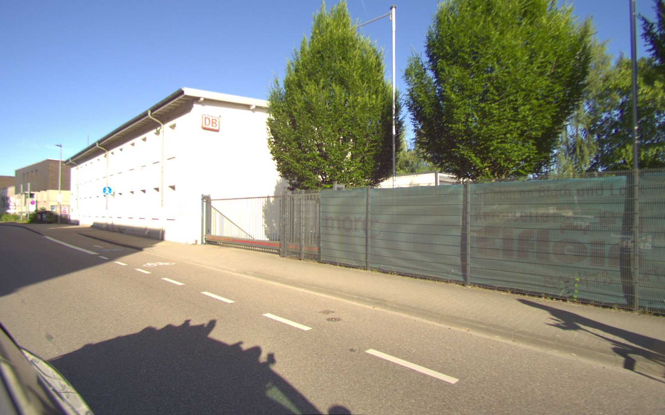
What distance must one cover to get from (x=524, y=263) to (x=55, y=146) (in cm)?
4781

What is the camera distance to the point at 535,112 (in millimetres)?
6625

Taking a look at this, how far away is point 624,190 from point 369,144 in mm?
6145

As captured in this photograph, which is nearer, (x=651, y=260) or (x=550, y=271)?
(x=651, y=260)

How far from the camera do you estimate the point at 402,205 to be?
7921 millimetres

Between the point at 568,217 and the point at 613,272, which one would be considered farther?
the point at 568,217

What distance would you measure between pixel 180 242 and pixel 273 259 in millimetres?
7541

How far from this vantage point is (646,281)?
198 inches

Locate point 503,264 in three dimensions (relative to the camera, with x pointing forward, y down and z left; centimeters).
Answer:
(644, 106, -328)

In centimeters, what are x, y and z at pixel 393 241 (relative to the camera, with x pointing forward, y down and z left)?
(812, 81, -155)

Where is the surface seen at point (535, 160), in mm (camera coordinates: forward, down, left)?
(6993, -910, -4213)

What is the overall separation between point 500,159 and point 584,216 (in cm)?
180

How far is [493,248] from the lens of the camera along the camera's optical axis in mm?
6572

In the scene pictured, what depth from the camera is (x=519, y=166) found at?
7.50 m

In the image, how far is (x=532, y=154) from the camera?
702cm

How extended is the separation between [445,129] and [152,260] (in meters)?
9.86

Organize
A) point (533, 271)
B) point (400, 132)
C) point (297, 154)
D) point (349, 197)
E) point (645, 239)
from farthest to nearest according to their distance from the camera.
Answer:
point (400, 132), point (297, 154), point (349, 197), point (533, 271), point (645, 239)

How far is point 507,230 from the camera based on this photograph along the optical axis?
20.7ft

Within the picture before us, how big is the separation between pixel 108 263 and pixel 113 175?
56.5 feet

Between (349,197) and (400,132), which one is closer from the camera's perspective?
(349,197)

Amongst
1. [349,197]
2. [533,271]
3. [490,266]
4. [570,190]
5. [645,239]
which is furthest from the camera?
[349,197]

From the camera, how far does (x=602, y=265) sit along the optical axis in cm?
541

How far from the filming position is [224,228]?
16.6m
